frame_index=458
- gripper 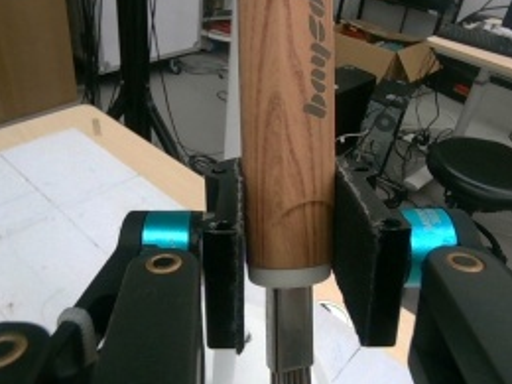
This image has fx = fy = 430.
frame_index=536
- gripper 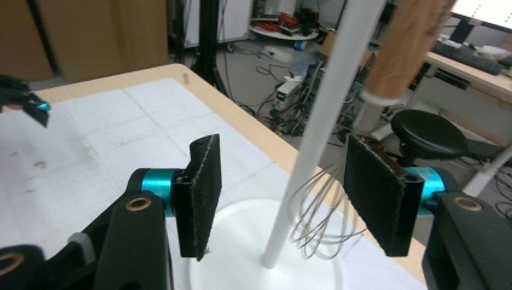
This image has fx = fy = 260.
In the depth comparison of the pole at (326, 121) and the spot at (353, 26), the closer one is the spot at (353, 26).
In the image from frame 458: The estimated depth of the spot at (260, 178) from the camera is 96 millimetres.
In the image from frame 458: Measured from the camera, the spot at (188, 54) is 2886 millimetres away.
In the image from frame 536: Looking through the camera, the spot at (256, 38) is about 3033 millimetres away.
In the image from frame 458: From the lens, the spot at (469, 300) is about 61 millimetres away.
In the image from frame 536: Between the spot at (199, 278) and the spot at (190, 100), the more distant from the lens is the spot at (190, 100).
